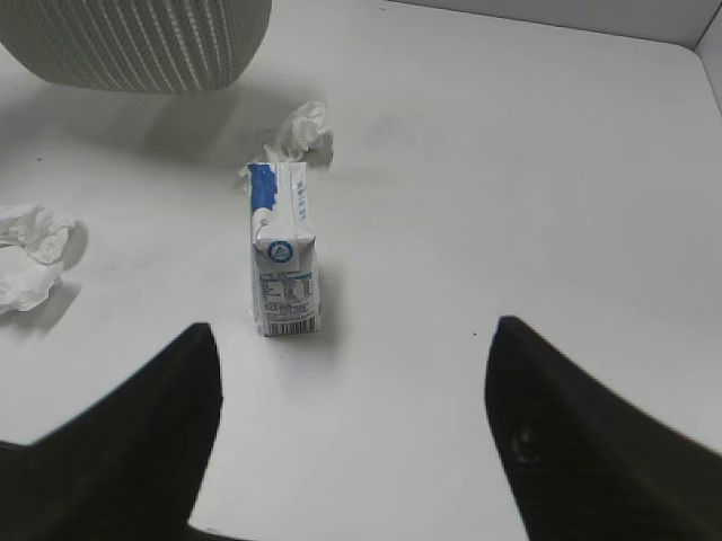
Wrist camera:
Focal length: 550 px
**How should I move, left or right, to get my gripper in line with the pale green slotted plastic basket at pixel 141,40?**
Left

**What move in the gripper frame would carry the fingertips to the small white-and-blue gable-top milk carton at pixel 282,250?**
Left by 1.4 inches; down by 1.8 inches; forward by 6.4 inches

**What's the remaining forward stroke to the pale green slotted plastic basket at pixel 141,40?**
Roughly 12.1 inches

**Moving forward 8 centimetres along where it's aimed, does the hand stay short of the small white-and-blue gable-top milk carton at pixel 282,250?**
Yes

